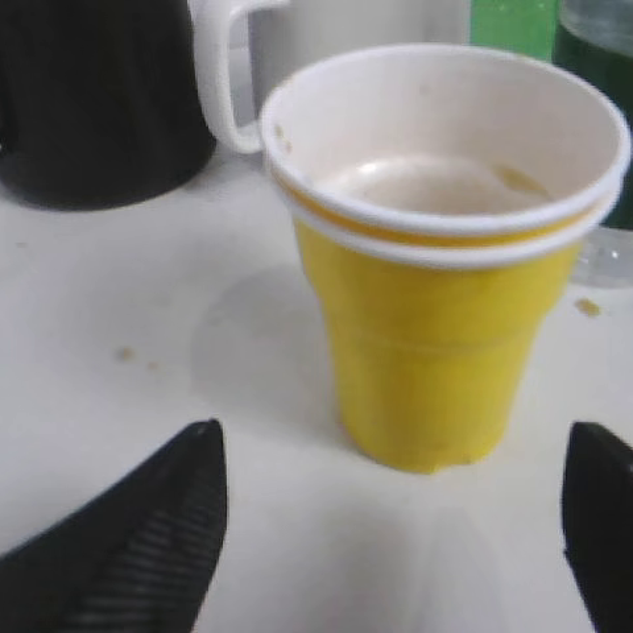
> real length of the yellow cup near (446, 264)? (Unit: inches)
It's about 3.4in long.
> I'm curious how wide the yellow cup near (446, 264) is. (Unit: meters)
About 0.060m across.
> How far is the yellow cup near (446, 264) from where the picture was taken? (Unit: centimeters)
Approximately 10.8cm.
